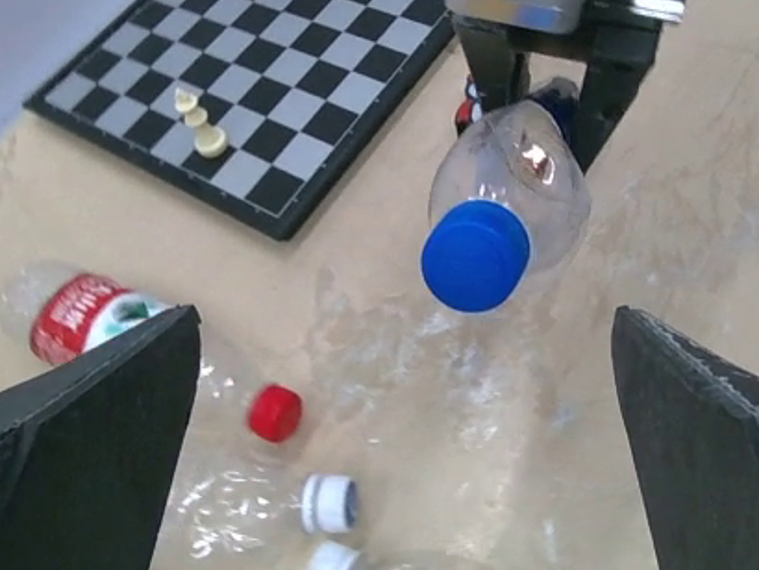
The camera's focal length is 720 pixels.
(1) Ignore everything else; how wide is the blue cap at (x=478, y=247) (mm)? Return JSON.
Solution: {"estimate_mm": 30}
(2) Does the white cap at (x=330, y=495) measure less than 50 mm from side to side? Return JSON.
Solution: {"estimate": true}
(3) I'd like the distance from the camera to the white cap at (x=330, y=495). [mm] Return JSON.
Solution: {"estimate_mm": 386}
